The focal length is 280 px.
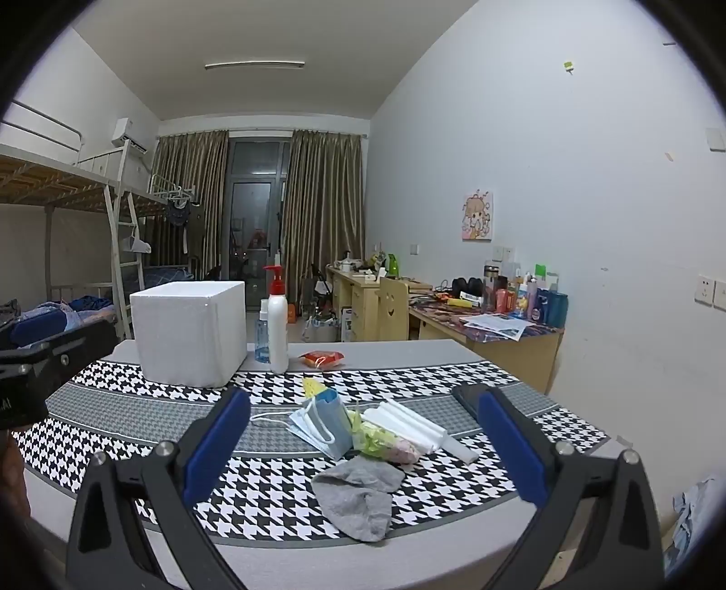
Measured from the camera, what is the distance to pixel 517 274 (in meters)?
1.251

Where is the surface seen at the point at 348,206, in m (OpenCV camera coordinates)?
(-0.220, -1.498, 3.866)

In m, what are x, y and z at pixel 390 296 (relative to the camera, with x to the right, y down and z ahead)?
(0.137, -0.062, 1.380)

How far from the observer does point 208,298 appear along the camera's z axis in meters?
0.367

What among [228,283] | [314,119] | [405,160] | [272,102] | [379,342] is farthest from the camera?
[314,119]

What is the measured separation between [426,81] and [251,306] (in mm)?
3711

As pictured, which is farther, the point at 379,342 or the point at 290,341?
the point at 290,341

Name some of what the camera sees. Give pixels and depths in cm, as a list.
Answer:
- white foam box [188, 333]: 37.4 cm
- crumpled grey fabric sock [358, 494]: 20.9 cm

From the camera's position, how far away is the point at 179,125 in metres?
2.867

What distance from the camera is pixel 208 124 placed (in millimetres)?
3014

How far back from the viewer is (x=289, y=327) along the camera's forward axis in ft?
10.945

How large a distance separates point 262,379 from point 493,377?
0.455 m

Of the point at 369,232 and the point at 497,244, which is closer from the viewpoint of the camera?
the point at 497,244

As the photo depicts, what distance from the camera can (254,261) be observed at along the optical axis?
3853mm

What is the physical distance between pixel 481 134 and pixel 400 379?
1689 millimetres

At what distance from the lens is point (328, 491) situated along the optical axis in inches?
8.66

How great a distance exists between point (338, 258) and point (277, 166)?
170.9cm

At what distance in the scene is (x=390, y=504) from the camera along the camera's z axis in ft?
0.637
